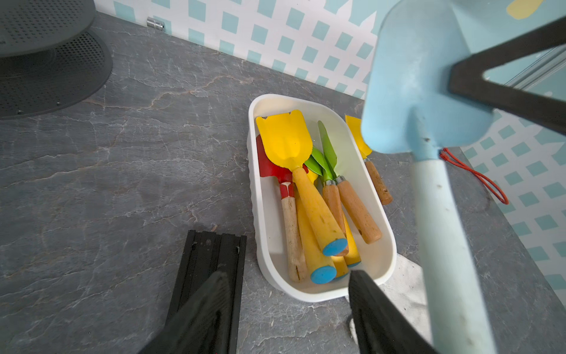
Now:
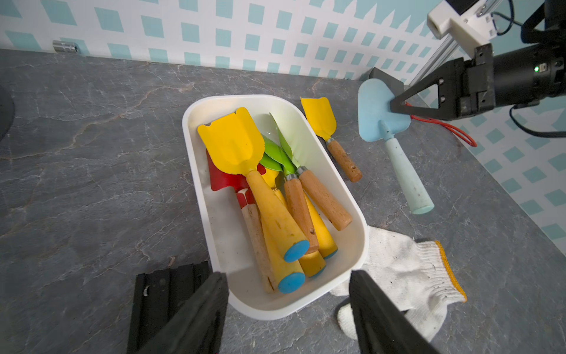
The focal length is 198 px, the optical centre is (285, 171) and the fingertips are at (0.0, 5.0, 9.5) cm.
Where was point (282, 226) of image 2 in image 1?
[326, 221]
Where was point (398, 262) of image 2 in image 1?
[413, 292]
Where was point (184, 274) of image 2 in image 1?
[226, 241]
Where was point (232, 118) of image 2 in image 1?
[286, 117]
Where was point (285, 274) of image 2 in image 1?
[320, 265]
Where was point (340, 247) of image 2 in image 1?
[364, 260]
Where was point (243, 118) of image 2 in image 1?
[296, 120]
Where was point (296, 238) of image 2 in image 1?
[337, 235]
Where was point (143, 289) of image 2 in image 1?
[191, 243]
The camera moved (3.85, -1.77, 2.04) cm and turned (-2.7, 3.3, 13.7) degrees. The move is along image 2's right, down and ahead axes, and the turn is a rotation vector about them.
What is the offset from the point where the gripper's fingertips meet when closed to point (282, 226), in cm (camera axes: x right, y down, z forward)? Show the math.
Same point in image 1: (326, 221)
Lens distortion: small
Corrected for the turn = (326, 221) rotated by (2.7, -3.3, -13.7) degrees = (323, 201)
Disparity in x = 323 - 282 = 41 px
Pixels from centre = 323 - 285 = 38 px
Depth = (focal length * move right - pixels from centre * move ahead) / disparity = (198 * 3.85 - 38 * 2.04) / 41 = (762.3 - 77.52) / 41 = 684.78 / 41 = 16.7 cm
Right of the camera ≈ -0.2 cm
Down from the camera ≈ 4.4 cm
From the fingertips = (right, down, depth) - fingertips = (-0.2, 4.4, 16.7) - (0.0, 5.0, 9.5) = (-0.2, -0.6, 7.2) cm
Between the fingers? no
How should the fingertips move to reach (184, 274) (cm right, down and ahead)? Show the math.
Same point in image 1: (226, 241)
Lens distortion: small
Corrected for the turn = (226, 241) rotated by (2.7, -3.3, -13.7) degrees = (232, 245)
Disparity in x = 232 - 184 = 48 px
Pixels from centre = 232 - 285 = -53 px
Depth = (focal length * move right - pixels from centre * move ahead) / disparity = (198 * 3.85 - (-53) * 2.04) / 48 = (762.3 - (-108.12)) / 48 = 870.42 / 48 = 18.1 cm
Right of the camera ≈ -9.3 cm
Down from the camera ≈ 8.8 cm
From the fingertips = (right, down, depth) - fingertips = (-9.3, 8.8, 18.1) - (0.0, 5.0, 9.5) = (-9.3, 3.8, 8.6) cm
Between the fingers? no
